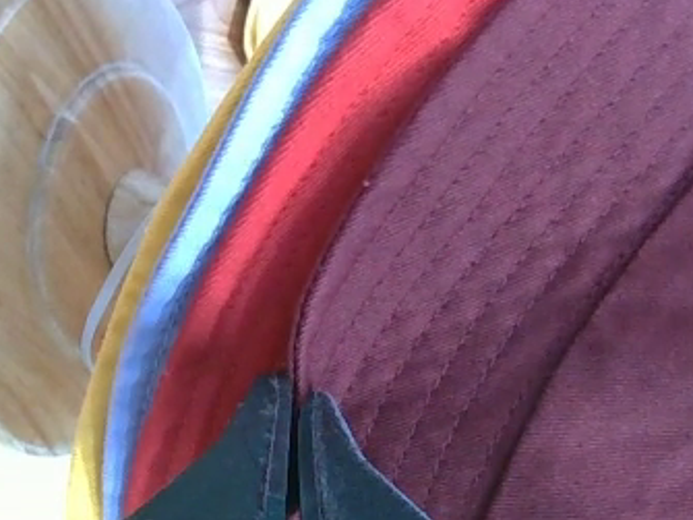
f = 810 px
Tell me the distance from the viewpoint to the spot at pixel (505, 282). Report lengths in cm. roughly 17.7 centimetres
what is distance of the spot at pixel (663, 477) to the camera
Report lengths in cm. roughly 18.7 centimetres
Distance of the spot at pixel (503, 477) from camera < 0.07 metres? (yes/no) no
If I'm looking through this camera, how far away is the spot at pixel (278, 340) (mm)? roughly 150 millimetres
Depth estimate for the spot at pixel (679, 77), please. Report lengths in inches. roughly 7.6 inches
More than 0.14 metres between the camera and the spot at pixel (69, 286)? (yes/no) yes
